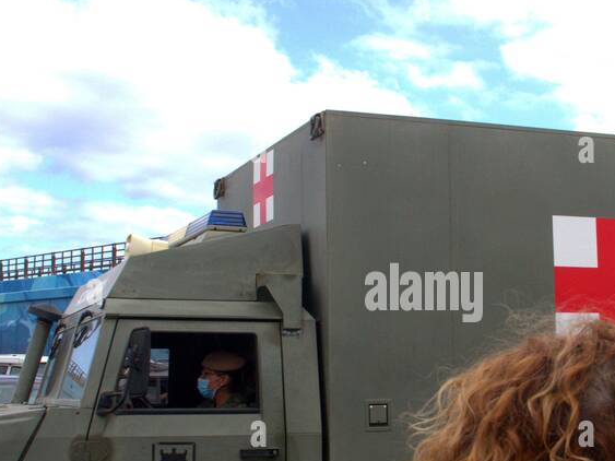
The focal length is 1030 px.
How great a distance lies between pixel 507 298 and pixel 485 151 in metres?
0.94

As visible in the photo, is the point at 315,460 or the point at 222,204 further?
the point at 222,204

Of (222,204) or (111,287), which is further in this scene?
(222,204)

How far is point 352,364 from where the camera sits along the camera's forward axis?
240 inches

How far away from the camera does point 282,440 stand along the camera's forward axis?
5.91m

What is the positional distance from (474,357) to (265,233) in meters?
1.49

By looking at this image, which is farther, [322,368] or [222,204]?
[222,204]

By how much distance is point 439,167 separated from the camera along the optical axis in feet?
20.9

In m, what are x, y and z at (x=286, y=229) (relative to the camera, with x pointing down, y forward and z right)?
(0.00, 6.40, -0.12)

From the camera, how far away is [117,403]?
580 centimetres

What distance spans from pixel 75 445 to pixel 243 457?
0.91m

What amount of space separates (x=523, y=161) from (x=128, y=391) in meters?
2.82

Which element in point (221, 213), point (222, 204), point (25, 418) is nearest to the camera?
point (25, 418)

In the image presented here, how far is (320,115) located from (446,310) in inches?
55.1

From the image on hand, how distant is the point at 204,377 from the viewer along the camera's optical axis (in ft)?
20.0

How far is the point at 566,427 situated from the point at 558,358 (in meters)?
0.12

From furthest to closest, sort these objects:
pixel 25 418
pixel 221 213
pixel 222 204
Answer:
pixel 222 204 > pixel 221 213 > pixel 25 418

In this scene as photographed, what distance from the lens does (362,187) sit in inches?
245

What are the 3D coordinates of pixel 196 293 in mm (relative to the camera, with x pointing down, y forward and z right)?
(377, 6207, -655)

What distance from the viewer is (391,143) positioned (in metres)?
6.31

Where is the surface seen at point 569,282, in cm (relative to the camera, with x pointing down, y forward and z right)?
(32, 643, 167)

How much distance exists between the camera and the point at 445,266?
6.29 m

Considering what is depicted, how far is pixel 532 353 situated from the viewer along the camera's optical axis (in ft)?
4.86
